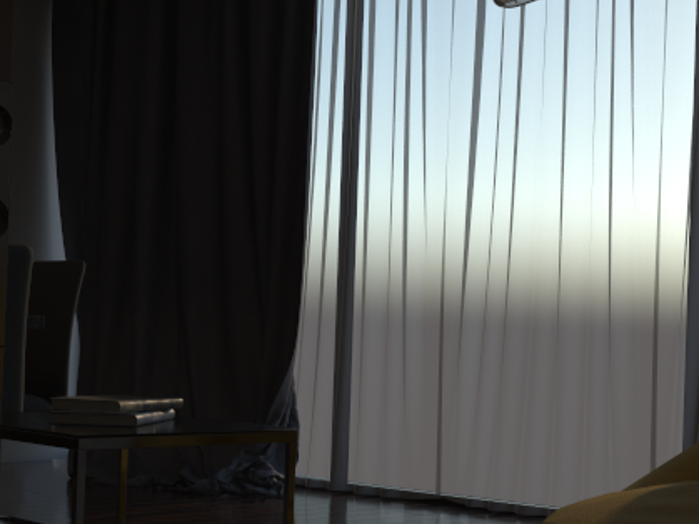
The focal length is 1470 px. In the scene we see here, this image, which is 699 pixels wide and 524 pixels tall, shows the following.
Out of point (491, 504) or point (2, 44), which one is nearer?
point (491, 504)

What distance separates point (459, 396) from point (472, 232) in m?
0.69

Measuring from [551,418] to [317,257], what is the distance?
153 cm

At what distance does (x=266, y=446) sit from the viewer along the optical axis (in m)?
6.76

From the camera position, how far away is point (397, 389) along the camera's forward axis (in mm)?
6499

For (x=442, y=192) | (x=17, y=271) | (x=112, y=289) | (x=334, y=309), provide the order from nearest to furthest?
(x=17, y=271) → (x=442, y=192) → (x=334, y=309) → (x=112, y=289)

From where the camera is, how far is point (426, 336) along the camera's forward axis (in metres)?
6.41

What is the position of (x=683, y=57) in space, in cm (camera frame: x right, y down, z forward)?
(128, -79, 554)

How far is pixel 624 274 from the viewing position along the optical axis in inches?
223

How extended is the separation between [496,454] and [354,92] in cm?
182

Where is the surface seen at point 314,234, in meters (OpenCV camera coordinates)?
(-0.15, -0.13, 6.91)

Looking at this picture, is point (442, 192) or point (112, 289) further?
point (112, 289)

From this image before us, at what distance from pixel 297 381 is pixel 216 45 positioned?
1.68m

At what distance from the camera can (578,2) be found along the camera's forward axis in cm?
588

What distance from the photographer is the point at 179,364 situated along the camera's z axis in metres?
7.22

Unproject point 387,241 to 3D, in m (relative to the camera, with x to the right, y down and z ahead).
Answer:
(0.18, -0.09, 6.62)

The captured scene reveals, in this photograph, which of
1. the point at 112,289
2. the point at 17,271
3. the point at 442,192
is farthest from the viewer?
the point at 112,289

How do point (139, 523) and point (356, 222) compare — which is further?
point (356, 222)

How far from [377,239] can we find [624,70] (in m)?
1.46

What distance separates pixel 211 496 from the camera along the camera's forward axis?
6.50m

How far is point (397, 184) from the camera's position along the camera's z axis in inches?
258

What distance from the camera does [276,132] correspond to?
6.93 meters

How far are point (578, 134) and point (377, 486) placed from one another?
1.85m
